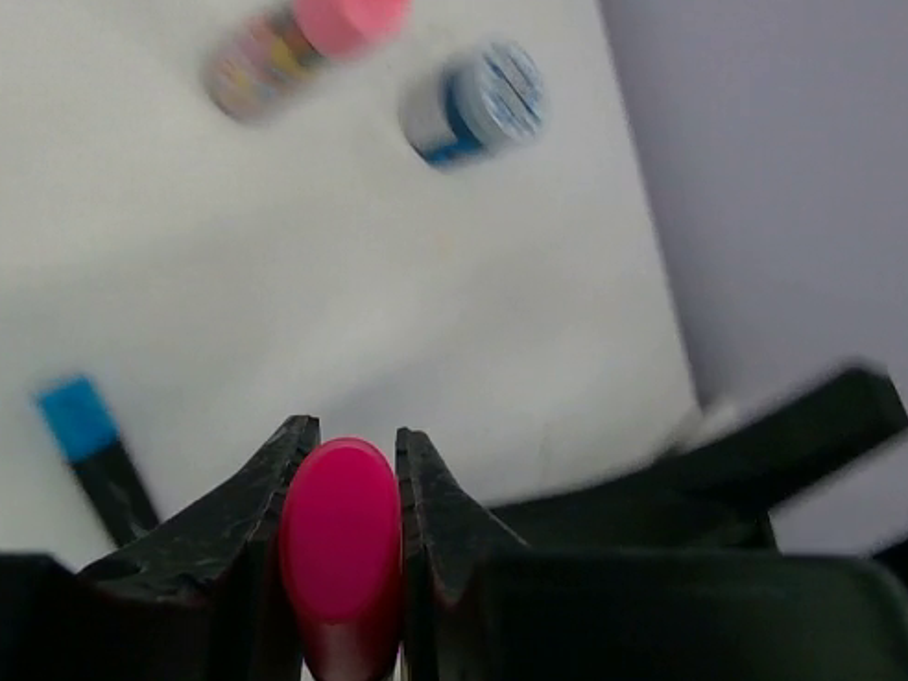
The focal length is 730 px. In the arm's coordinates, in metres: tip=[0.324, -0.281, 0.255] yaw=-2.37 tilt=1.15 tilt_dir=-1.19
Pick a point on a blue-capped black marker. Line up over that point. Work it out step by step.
Blue-capped black marker: at (76, 412)
Spot straight below the gripper: (40, 442)
Error right in the picture ~ 0.010 m
Error up in the picture ~ 0.014 m
Picture right, in the arm's axes = (cos(yaw), sin(yaw)) = (cos(-2.37), sin(-2.37)) = (-0.717, -0.697)
Picture up, in the arm's axes = (-sin(yaw), cos(yaw)) = (0.697, -0.717)
Move = error right * picture right + error up * picture up = 0.010 * (-0.717, -0.697) + 0.014 * (0.697, -0.717) = (0.003, -0.017) m
Target = tip + move = (0.324, -0.281) + (0.003, -0.017) = (0.327, -0.298) m
Distance to move = sqrt(0.003**2 + (-0.017)**2) = 0.017 m
Lined up to begin with (within 0.02 m)? 0.017 < 0.02, so yes
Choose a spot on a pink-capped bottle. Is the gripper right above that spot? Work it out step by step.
Pink-capped bottle: at (351, 2)
Spot straight below the gripper: (40, 442)
Error right in the picture ~ 0.075 m
Error up in the picture ~ 0.183 m
Picture right, in the arm's axes = (cos(yaw), sin(yaw)) = (cos(-2.37), sin(-2.37)) = (-0.717, -0.697)
Picture up, in the arm's axes = (-sin(yaw), cos(yaw)) = (0.697, -0.717)
Move = error right * picture right + error up * picture up = 0.075 * (-0.717, -0.697) + 0.183 * (0.697, -0.717) = (0.074, -0.183) m
Target = tip + move = (0.324, -0.281) + (0.074, -0.183) = (0.398, -0.464) m
Distance to move = sqrt(0.074**2 + (-0.183)**2) = 0.197 m
Lined up (within 0.02 m)? 0.197 >= 0.02, so no
